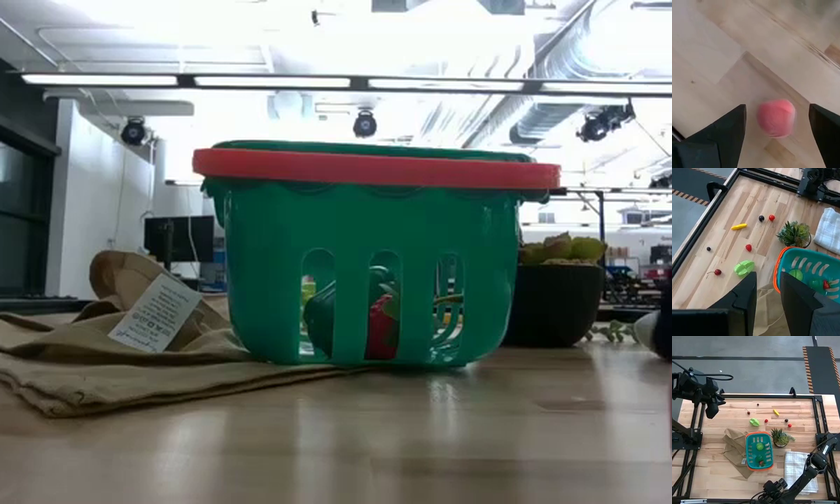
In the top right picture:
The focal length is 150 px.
Do you know how far the fingertips are from the pink-red ball at pixel (776, 117) in cm? Reply in plain English.
Distance from the fingertips to the pink-red ball at pixel (776, 117): 0.6cm.
